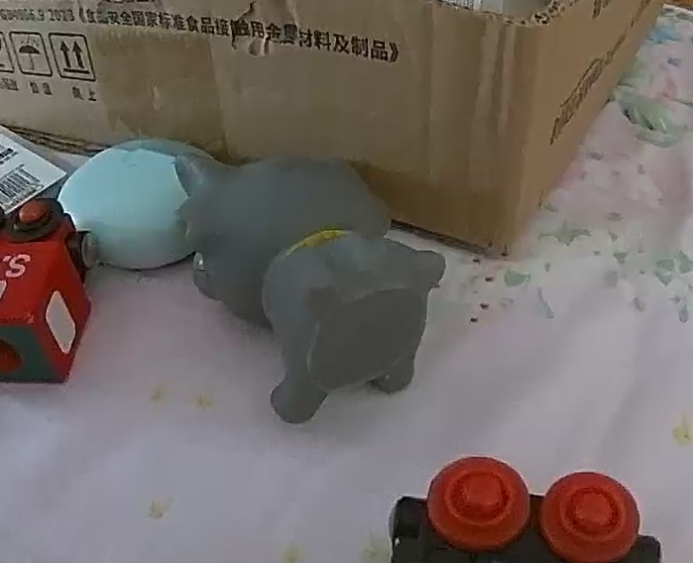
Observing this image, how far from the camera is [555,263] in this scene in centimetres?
21.3

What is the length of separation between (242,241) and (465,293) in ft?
0.220

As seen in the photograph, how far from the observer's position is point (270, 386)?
0.185m

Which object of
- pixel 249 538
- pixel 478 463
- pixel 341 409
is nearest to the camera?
pixel 478 463

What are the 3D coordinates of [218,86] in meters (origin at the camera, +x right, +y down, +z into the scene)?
(-0.040, -0.061, 0.220)

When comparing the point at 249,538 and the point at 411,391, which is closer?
the point at 249,538

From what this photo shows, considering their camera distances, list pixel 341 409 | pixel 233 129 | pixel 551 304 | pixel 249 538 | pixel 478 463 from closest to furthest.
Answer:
1. pixel 478 463
2. pixel 249 538
3. pixel 341 409
4. pixel 551 304
5. pixel 233 129

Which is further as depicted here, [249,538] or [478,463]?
[249,538]

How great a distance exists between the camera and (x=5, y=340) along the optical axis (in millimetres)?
179

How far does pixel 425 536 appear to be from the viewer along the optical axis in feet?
0.412

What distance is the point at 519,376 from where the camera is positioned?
0.600 feet

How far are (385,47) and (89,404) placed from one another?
119mm

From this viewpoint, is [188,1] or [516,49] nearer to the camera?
[516,49]

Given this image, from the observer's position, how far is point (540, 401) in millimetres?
177

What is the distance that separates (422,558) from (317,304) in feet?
0.186

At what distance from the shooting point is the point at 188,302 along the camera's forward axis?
0.684ft

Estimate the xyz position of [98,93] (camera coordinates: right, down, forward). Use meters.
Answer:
(-0.088, -0.069, 0.248)

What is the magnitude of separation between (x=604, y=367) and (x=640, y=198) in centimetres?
8.1

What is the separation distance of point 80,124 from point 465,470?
0.206m

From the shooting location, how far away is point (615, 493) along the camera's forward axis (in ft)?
0.399

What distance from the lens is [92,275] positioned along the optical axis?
22.0cm

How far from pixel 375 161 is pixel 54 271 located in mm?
93

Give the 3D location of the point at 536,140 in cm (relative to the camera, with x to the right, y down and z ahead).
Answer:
(5.0, -3.9, 19.4)
